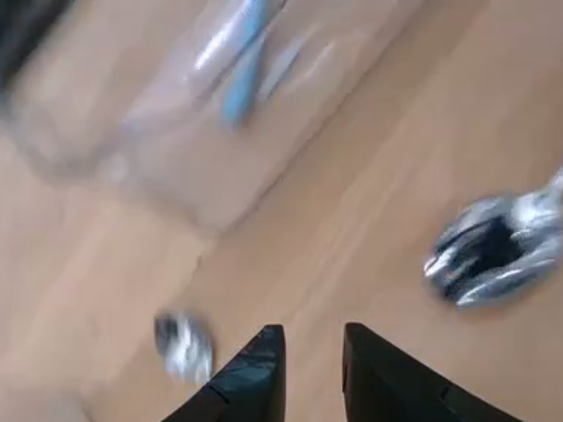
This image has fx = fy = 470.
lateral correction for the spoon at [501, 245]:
Right.
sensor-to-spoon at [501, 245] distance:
0.194 m.
